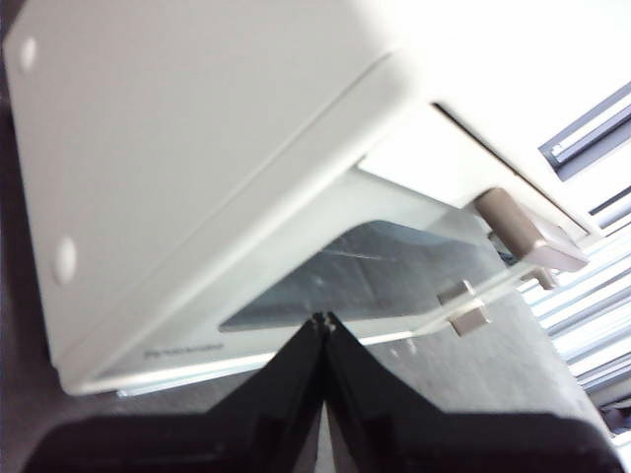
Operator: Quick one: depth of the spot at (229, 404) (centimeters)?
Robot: 8.2 centimeters
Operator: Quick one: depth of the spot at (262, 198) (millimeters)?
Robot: 118 millimeters
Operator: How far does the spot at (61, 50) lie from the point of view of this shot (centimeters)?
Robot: 19.8 centimeters
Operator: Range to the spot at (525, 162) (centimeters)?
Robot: 15.5 centimeters
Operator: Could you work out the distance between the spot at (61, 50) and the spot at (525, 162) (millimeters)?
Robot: 198 millimeters
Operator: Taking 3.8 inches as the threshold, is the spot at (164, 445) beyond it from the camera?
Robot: no
